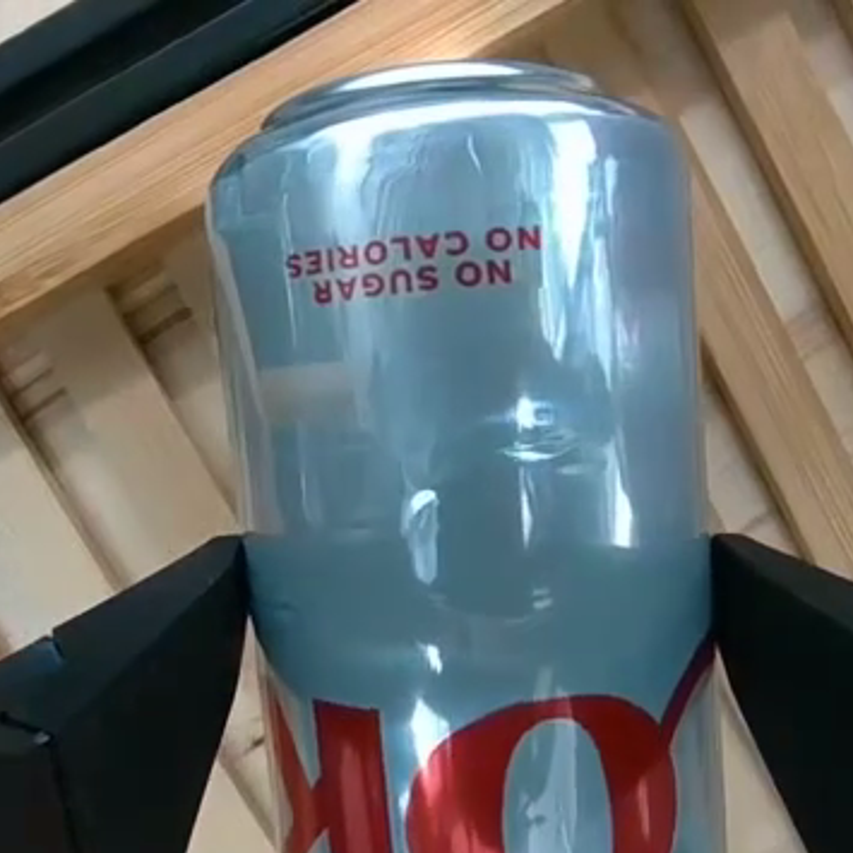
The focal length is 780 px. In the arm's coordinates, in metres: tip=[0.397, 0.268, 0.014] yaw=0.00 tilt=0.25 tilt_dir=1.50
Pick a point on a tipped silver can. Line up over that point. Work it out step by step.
Tipped silver can: pixel (467, 457)
Where the gripper would land: (485, 574)
Offset right in the picture ≈ -0.005 m
Offset up in the picture ≈ 0.020 m
Picture right, in the arm's axes = (cos(yaw), sin(yaw)) = (cos(0.00), sin(0.00)) = (1.000, 0.000)
Picture up, in the arm's axes = (-sin(yaw), cos(yaw)) = (0.000, 1.000)
Move = offset right * picture right + offset up * picture up = -0.005 * (1.000, 0.000) + 0.020 * (0.000, 1.000) = (-0.005, 0.020) m
New position = tip + move = (0.397, 0.268) + (-0.005, 0.020) = (0.392, 0.288) m
Length of the move = sqrt((-0.005)^2 + 0.020^2) = 0.021 m
Lined up before the move (within 0.02 m)? 0.021 >= 0.02, so no
